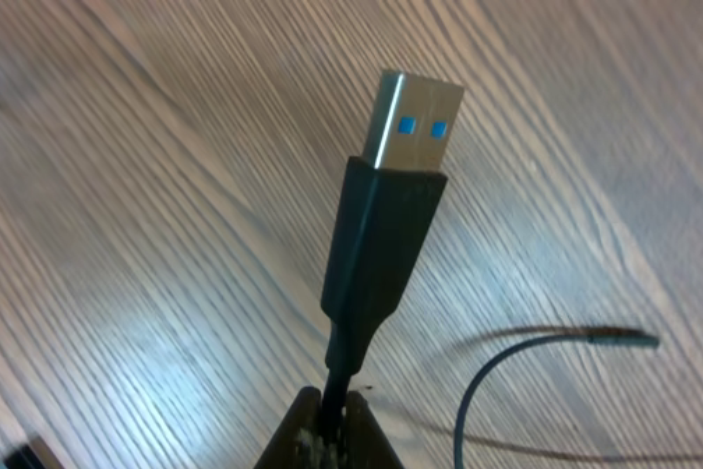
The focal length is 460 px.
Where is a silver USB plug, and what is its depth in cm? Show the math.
Pixel: (416, 99)
Edges: (400, 169), (423, 77)
Size in pixels = sqrt((423 - 400)^2 + (169 - 77)^2) = 95 px
Physical size ≈ 1.5 cm
Distance = focal length * physical size / size in pixels = 460 * 1.5 / 95 = 7.3 cm
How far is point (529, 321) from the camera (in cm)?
25.0
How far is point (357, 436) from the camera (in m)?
0.071
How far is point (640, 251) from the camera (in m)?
0.242
